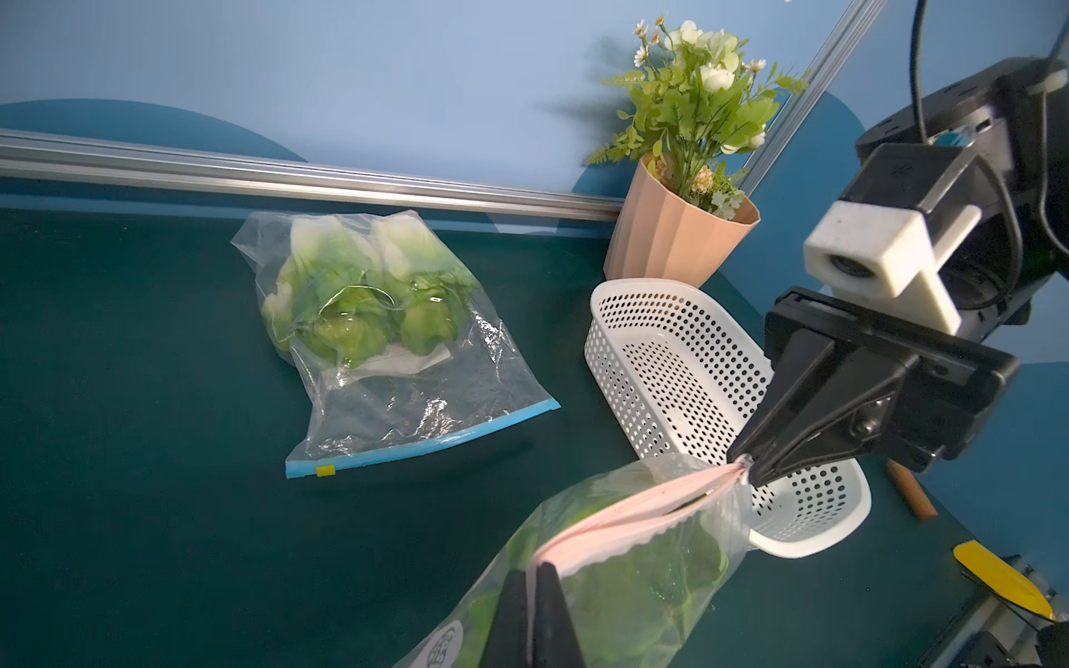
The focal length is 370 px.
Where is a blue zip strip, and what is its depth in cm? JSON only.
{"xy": [302, 467], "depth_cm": 30.1}
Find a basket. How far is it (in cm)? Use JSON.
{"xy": [681, 369], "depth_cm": 55.3}
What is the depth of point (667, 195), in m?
0.496
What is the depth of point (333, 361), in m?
0.341
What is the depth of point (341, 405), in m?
0.327
